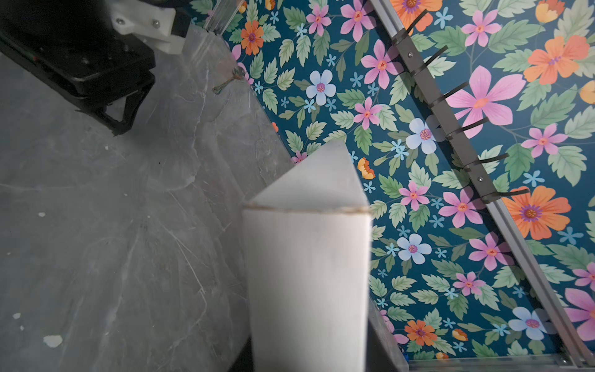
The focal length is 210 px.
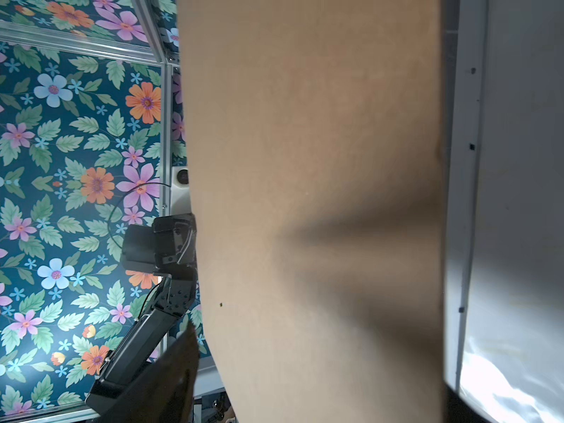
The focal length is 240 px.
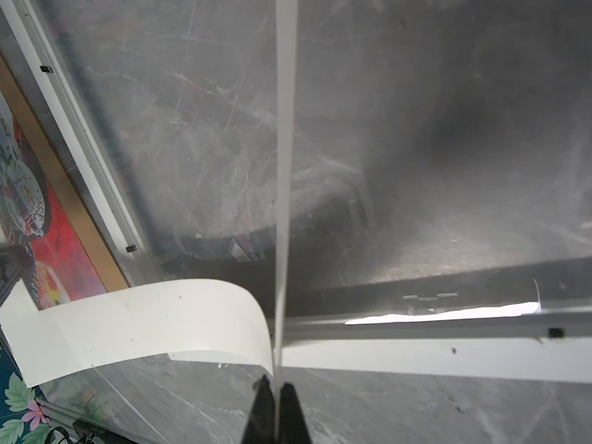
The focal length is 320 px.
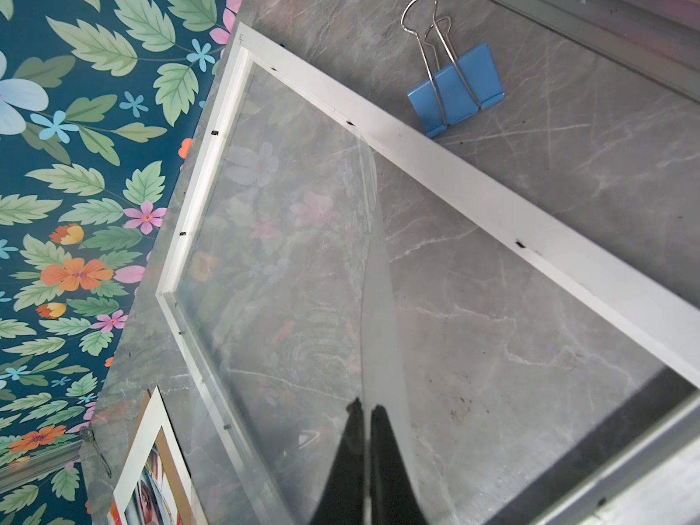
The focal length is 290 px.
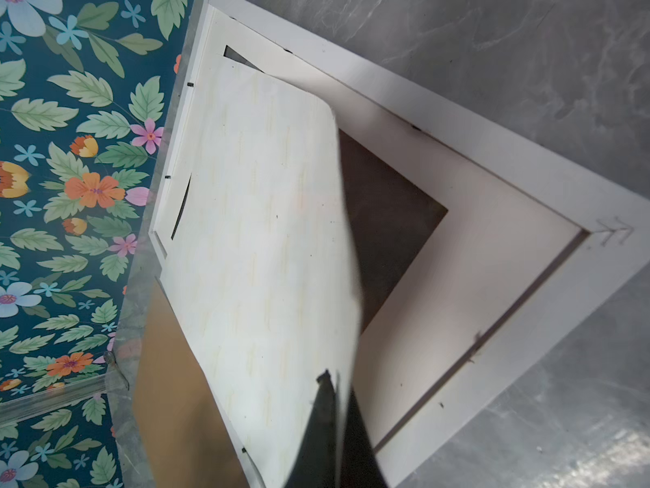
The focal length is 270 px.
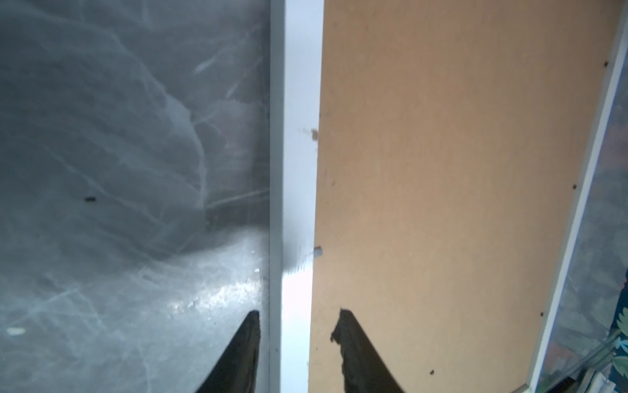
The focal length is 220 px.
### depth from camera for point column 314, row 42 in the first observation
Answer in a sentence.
From the lens, point column 314, row 42 in the first observation is about 0.562 m away.

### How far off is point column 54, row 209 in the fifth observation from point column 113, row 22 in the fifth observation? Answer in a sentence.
distance from point column 113, row 22 in the fifth observation to point column 54, row 209 in the fifth observation is roughly 0.315 m

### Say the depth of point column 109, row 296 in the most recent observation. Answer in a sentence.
In camera coordinates, point column 109, row 296 in the most recent observation has a depth of 0.109 m.

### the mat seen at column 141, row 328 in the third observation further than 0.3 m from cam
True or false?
False

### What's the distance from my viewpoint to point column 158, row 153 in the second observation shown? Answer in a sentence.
Along the camera's viewing axis, point column 158, row 153 in the second observation shown is 0.794 m out.

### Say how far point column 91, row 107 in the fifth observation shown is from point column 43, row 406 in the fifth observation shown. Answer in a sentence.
As the crow flies, point column 91, row 107 in the fifth observation shown to point column 43, row 406 in the fifth observation shown is 0.763 m.

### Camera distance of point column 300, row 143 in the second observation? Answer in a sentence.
The depth of point column 300, row 143 in the second observation is 0.078 m.

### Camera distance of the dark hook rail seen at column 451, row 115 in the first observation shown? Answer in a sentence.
The dark hook rail seen at column 451, row 115 in the first observation shown lies at roughly 0.442 m from the camera.

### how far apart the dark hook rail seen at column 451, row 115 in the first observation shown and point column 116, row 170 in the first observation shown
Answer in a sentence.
The distance of the dark hook rail seen at column 451, row 115 in the first observation shown from point column 116, row 170 in the first observation shown is about 0.603 m.

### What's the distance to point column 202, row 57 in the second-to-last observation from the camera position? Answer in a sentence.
The camera is separated from point column 202, row 57 in the second-to-last observation by 0.331 m.

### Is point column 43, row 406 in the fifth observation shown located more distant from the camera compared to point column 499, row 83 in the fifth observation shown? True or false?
True

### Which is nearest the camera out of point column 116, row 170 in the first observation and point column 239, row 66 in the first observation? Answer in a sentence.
Between point column 116, row 170 in the first observation and point column 239, row 66 in the first observation, the one that comes first in depth is point column 116, row 170 in the first observation.

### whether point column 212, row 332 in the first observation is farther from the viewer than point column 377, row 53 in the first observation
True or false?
False

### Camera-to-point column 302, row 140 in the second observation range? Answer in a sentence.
The camera is separated from point column 302, row 140 in the second observation by 0.077 m.

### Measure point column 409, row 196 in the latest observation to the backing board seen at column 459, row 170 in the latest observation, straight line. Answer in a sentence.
Between point column 409, row 196 in the latest observation and the backing board seen at column 459, row 170 in the latest observation, the distance is 0.050 m.

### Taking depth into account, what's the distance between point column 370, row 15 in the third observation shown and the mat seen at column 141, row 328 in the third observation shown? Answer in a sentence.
The distance separating point column 370, row 15 in the third observation shown and the mat seen at column 141, row 328 in the third observation shown is roughly 0.215 m.

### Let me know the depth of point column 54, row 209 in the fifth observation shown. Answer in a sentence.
Point column 54, row 209 in the fifth observation shown appears at a camera distance of 0.496 m.

